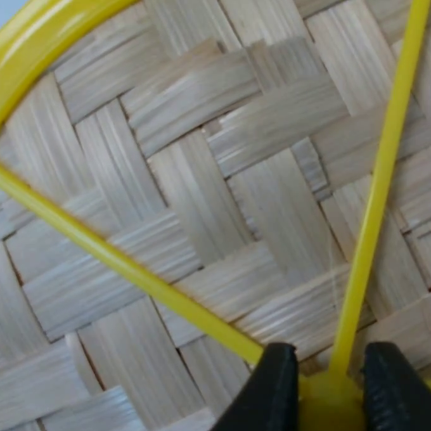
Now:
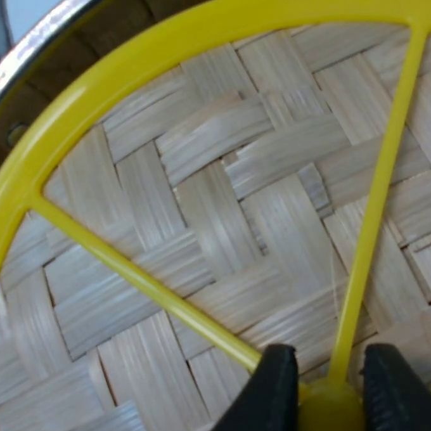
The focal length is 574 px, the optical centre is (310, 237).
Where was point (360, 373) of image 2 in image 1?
on the gripper
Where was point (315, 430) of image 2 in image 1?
on the gripper
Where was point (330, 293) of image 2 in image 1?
moved
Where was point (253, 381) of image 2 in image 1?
on the gripper
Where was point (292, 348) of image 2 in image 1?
on the gripper
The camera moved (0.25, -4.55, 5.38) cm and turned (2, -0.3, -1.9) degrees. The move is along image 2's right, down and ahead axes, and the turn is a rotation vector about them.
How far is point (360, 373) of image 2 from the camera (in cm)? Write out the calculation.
Match in image 1: it moves with the camera, so can't triangulate
Estimated depth ≈ 11.5 cm
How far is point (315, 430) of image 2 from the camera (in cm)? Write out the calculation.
Match in image 1: it moves with the camera, so can't triangulate
Estimated depth ≈ 10.3 cm
